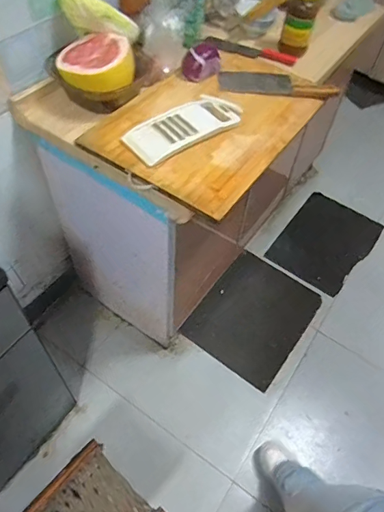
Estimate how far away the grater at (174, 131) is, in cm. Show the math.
Endpoints: (133, 154), (234, 103)
True span ≈ 24.5 cm
Span in the image = √((234 - 133)² + (154 - 103)²) = 113 px
Focal length ≈ 410 px
Distance from the camera = focal length × true span / span in the image = 410 × 24.5 / 113 = 88.9 cm
